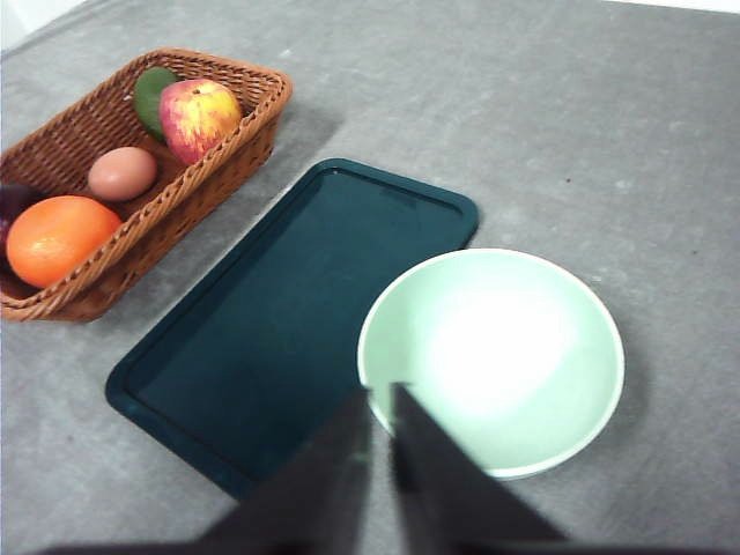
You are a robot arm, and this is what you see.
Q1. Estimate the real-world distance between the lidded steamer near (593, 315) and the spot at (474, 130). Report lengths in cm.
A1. I can't find the lidded steamer in this picture.

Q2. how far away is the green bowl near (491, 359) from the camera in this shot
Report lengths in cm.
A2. 33.8 cm.

